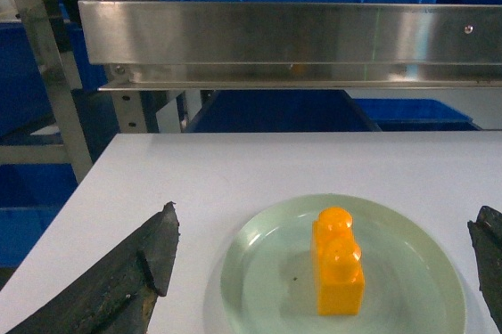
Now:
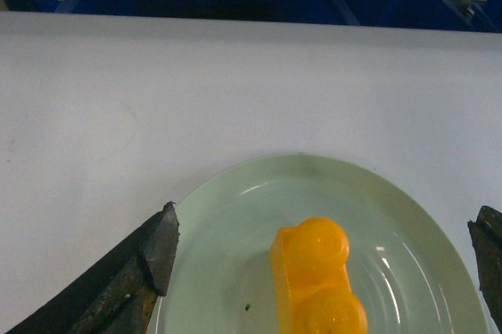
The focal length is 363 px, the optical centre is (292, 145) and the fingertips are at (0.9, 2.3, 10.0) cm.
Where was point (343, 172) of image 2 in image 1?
[360, 206]
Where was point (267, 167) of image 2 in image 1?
[309, 203]
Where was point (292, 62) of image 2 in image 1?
[330, 152]
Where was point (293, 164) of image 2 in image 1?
[326, 201]
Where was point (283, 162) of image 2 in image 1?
[319, 200]
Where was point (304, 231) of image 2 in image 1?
[325, 212]
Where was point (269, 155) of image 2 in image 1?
[310, 194]
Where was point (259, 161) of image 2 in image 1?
[302, 198]
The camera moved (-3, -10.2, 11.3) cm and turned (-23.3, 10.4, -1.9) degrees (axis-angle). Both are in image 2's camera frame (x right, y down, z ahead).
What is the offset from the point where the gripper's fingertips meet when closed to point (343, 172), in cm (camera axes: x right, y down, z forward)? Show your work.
Match in image 1: (360, 206)
Lens distortion: small
Without the rotation = (360, 206) rotated by (23.3, -10.4, 1.9) degrees = (293, 57)
Shift in y = 57 - 172 = -115 px
Pixels from centre = 57 - 145 = -88 px
Depth = (focal length · move down - pixels from centre · move ahead) / shift = (363 · (-10.2) - (-88) · 11.3) / (-115) = (-3702.6 - (-994.4)) / (-115) = -2708.2 / (-115) = 23.5 cm
Right of the camera = (x - centre x) · depth / focal length = (343 - 292) · 23.5 / 363 = 3.3 cm
Down from the camera = (y - centre y) · depth / focal length = (172 - 145) · 23.5 / 363 = 1.7 cm
Offset = (right, down, depth) - fingertips = (3.3, 1.7, 23.5) - (0.9, 2.3, 10.0) = (2.4, -0.6, 13.5) cm
Would closing now pinch that exact spot? no
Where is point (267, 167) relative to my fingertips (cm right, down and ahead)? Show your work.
Match in image 1: (309, 203)
Lens distortion: small
Without the rotation = (309, 203) rotated by (23.3, -10.4, 1.9) degrees = (242, 52)
Shift in y = 52 - 167 = -115 px
Pixels from centre = 52 - 145 = -93 px
Depth = (focal length · move down - pixels from centre · move ahead) / shift = (363 · (-10.2) - (-93) · 11.3) / (-115) = (-3702.6 - (-1050.9)) / (-115) = -2651.7 / (-115) = 23.1 cm
Right of the camera = (x - centre x) · depth / focal length = (267 - 292) · 23.1 / 363 = -1.6 cm
Down from the camera = (y - centre y) · depth / focal length = (167 - 145) · 23.1 / 363 = 1.4 cm
Offset = (right, down, depth) - fingertips = (-1.6, 1.4, 23.1) - (0.9, 2.3, 10.0) = (-2.5, -0.9, 13.1) cm
Would closing now pinch that exact spot? no
